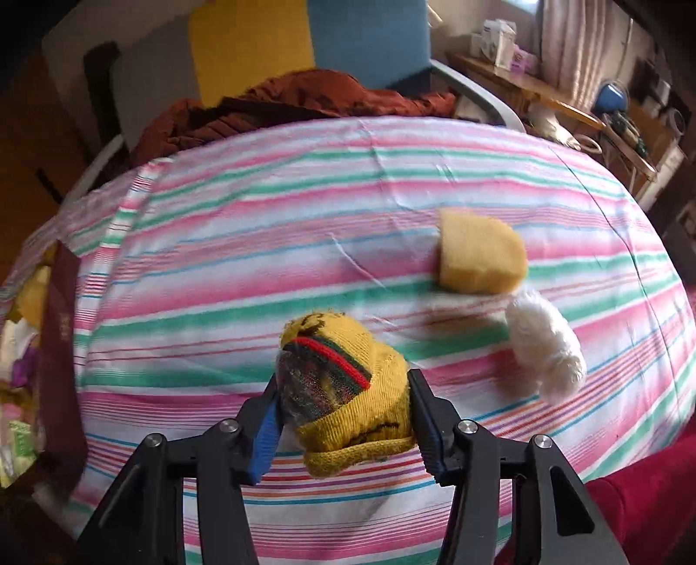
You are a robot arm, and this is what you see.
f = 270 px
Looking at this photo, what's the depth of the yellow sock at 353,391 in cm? 9.0
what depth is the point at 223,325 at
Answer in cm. 17.9
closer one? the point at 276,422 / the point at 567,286 point at 276,422
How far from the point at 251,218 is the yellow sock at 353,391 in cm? 19.8
